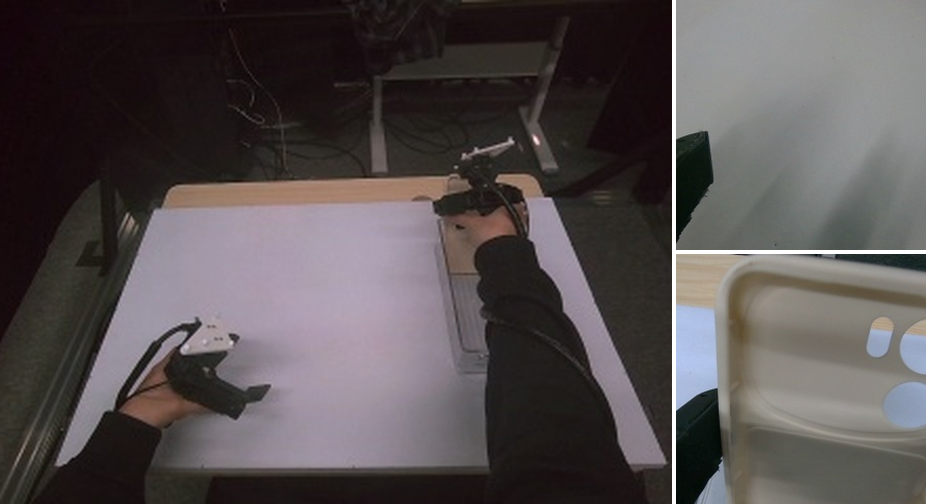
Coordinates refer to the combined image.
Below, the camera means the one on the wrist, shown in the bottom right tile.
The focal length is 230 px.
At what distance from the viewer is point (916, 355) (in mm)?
198

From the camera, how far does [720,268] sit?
25.1 centimetres

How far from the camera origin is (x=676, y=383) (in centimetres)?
19.0

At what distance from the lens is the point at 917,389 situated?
18.5 centimetres

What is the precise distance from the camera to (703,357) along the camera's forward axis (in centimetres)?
19.8

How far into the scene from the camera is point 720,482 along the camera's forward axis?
159 millimetres

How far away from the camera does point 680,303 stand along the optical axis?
22.5 cm

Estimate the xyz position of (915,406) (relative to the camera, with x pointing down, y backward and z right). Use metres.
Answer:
(0.023, -0.181, 0.093)

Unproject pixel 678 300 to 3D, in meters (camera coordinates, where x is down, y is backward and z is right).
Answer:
(-0.077, -0.227, -0.120)

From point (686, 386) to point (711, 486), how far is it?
8.1 cm

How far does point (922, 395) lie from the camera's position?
0.183 meters

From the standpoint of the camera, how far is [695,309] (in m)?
0.217

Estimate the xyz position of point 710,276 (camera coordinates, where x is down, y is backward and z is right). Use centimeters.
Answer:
(-11.0, -24.6, -9.6)
